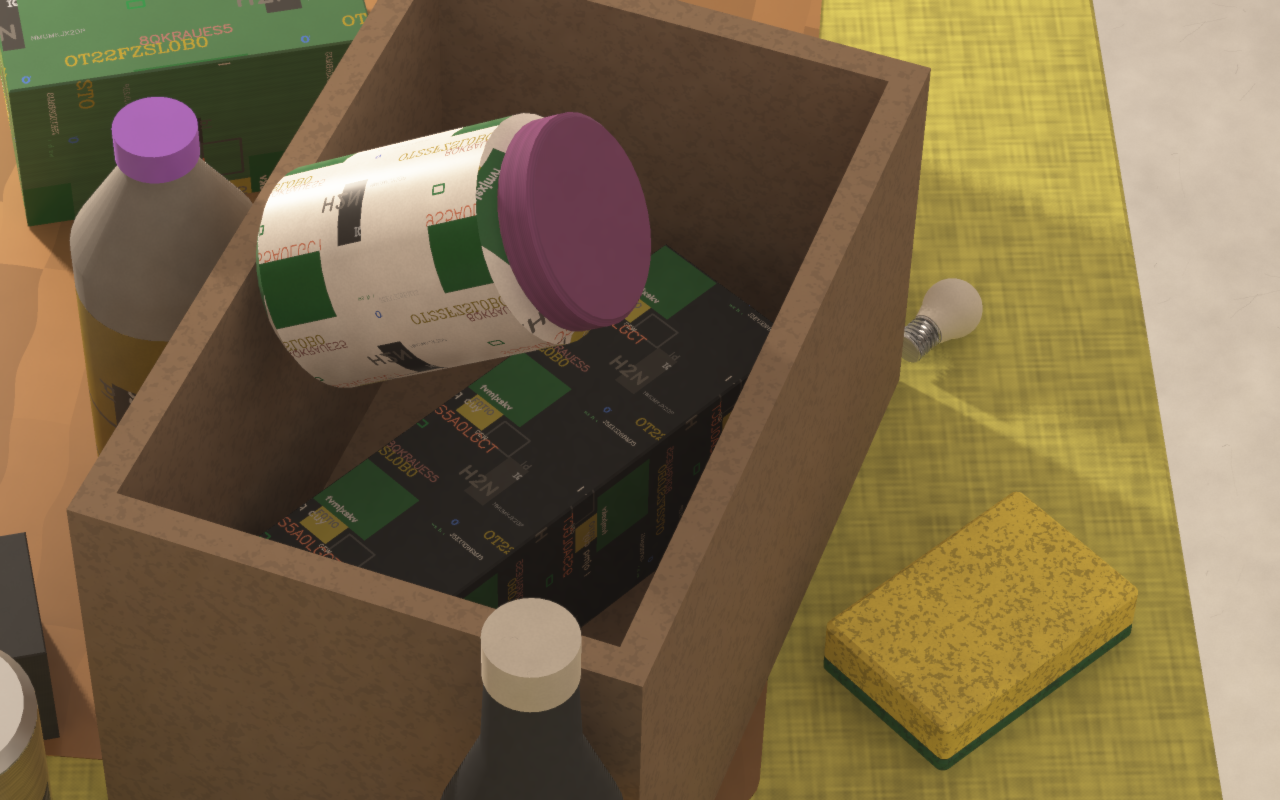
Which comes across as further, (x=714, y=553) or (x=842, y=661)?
(x=842, y=661)

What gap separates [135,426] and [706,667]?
20.8 centimetres

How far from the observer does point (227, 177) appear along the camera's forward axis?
63.02 inches

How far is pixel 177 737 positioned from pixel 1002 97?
0.498m

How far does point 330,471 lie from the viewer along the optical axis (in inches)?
59.32

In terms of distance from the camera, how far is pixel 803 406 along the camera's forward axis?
4.485 ft

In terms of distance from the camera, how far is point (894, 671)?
1.422 metres

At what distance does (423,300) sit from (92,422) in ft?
0.859

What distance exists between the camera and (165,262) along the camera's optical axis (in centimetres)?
139.1

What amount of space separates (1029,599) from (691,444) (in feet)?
0.448

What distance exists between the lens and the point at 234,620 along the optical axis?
1291mm

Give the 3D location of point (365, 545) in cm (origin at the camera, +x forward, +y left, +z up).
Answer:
(139.0, 9.7, -5.1)

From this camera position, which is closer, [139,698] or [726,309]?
[139,698]

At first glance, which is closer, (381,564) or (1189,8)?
(381,564)

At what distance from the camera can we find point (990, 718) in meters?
1.424

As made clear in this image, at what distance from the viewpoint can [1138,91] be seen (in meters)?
2.648

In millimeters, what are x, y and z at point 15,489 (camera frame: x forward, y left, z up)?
(1505, 239, -34)
